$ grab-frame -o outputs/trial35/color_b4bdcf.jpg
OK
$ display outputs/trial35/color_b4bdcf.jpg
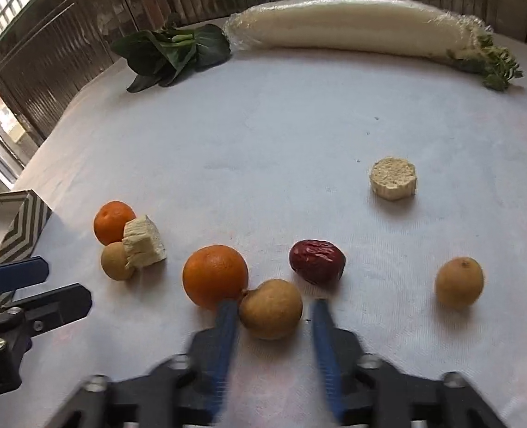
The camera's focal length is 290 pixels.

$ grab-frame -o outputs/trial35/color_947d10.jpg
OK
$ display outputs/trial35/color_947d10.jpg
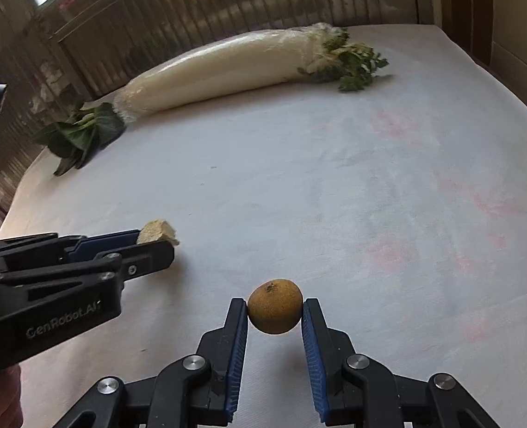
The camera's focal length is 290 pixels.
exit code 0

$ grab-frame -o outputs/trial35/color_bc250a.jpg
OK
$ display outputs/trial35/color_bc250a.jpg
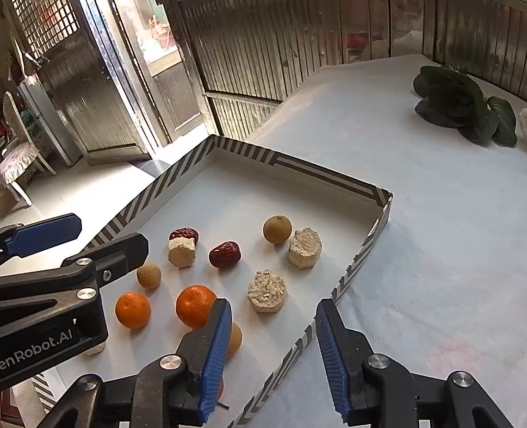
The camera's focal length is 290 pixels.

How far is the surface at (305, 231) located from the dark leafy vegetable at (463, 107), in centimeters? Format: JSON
{"answer_cm": 31.6}
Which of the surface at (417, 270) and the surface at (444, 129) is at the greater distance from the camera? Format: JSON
{"answer": "surface at (444, 129)"}
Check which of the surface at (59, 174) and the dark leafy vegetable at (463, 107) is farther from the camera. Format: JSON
{"answer": "surface at (59, 174)"}
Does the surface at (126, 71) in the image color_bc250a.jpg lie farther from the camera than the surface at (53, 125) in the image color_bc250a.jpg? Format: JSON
{"answer": false}
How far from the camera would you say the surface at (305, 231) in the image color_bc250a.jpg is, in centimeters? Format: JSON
{"answer_cm": 23.4}
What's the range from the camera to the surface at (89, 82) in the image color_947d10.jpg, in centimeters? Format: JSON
{"answer_cm": 51.2}
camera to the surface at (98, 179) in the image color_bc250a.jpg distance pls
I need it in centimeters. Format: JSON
{"answer_cm": 192.5}
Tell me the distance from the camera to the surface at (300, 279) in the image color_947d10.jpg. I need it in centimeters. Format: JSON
{"answer_cm": 15.9}
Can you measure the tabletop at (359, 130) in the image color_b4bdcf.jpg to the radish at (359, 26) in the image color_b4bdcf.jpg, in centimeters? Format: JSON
{"answer_cm": 14.9}
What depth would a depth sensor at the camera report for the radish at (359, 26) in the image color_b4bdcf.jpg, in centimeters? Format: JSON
{"answer_cm": 24.3}
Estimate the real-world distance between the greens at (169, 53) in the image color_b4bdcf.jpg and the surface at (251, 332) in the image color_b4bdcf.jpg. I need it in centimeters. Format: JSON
{"answer_cm": 34.3}
